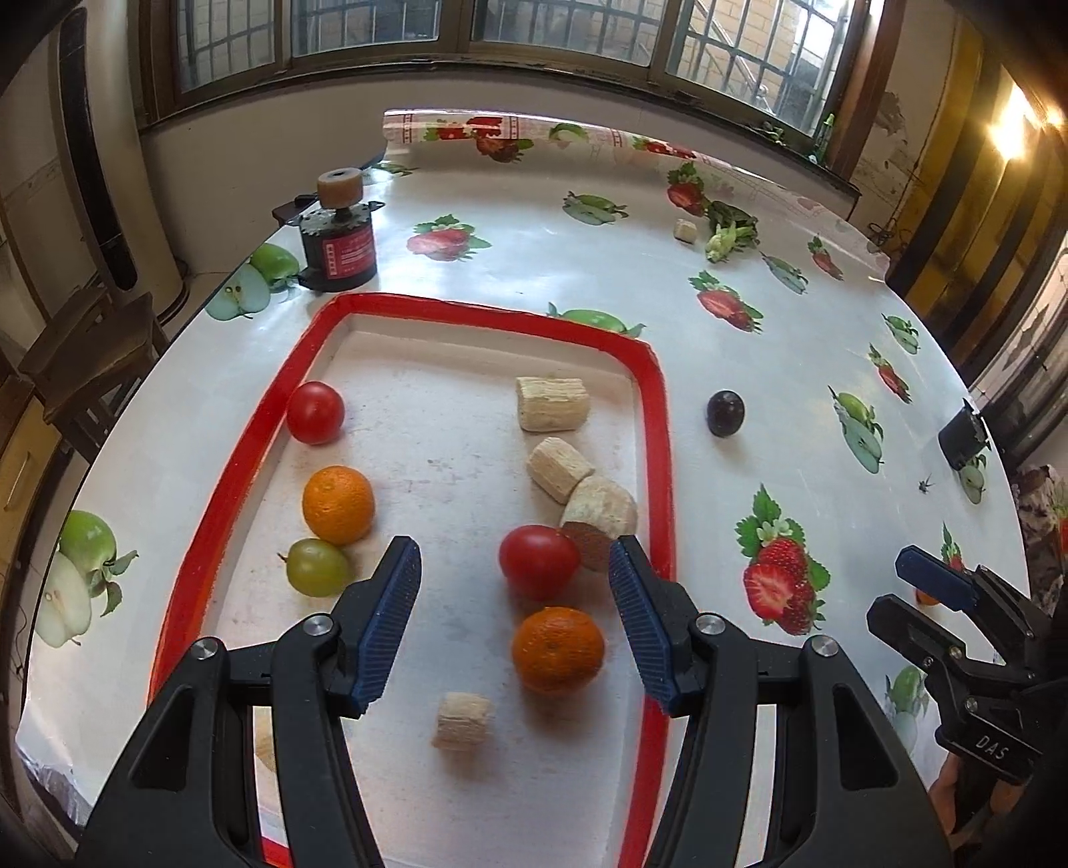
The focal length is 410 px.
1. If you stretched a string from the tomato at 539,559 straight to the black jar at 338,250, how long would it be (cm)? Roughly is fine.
25 centimeters.
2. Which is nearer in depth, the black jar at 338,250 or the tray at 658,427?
The tray.
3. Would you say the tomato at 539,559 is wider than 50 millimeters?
No.
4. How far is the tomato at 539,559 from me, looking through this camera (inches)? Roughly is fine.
6 inches.
